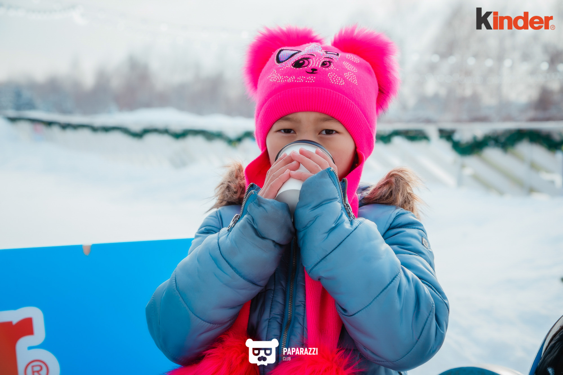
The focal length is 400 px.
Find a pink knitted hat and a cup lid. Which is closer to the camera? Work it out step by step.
Pink knitted hat: pixel (320, 85), depth ≈ 69.6 cm
Cup lid: pixel (306, 143), depth ≈ 62.3 cm
Depths: 62.3 < 69.6
Closer to the camera: cup lid
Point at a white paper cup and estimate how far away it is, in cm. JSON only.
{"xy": [292, 183], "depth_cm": 58.0}
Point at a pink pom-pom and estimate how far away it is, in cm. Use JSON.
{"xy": [375, 58], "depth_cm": 80.5}
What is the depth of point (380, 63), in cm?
81.0
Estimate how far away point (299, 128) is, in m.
0.703
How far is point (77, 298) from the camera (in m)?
0.792
